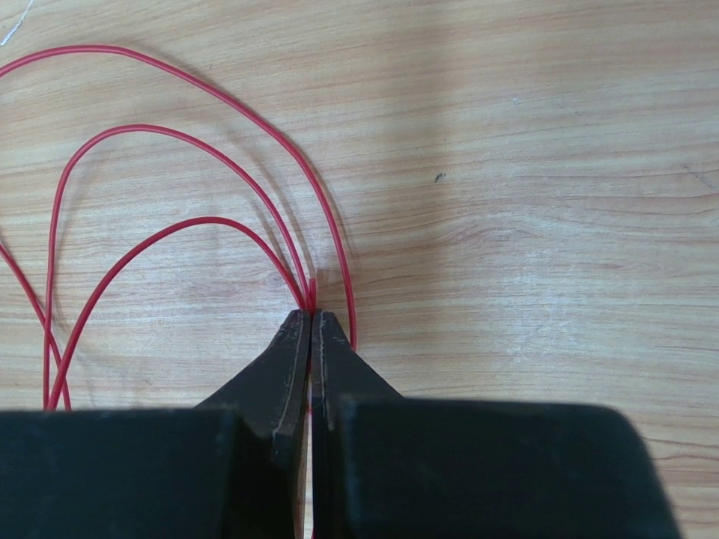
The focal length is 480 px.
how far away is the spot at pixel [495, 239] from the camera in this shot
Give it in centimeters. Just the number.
13.7
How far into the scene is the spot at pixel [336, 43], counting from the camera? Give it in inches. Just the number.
4.9
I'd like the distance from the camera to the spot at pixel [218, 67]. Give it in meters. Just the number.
0.130
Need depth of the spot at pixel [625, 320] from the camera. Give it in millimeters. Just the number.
140
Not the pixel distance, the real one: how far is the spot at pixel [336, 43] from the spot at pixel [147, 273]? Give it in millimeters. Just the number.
93
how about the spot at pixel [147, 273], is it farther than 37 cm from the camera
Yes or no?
No.
